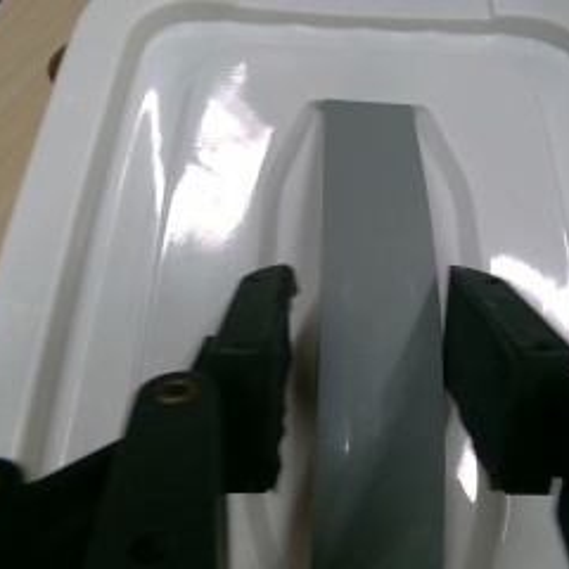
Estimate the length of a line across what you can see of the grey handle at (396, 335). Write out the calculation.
Physical size ≈ 2.2 cm
Edges: (322, 334), (443, 336)
Size in the image = √((443 - 322)² + (336 - 334)²) = 121 px
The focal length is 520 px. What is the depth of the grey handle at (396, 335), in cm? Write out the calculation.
Depth = focal length · physical size / size in the image = 520 · 2.2 / 121 = 9.5 cm
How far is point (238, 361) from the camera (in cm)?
7.2
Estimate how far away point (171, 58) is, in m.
0.15
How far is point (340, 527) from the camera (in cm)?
7.9
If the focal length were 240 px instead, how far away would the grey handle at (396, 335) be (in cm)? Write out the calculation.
Depth = focal length · physical size / size in the image = 240 · 2.2 / 121 = 4.4 cm
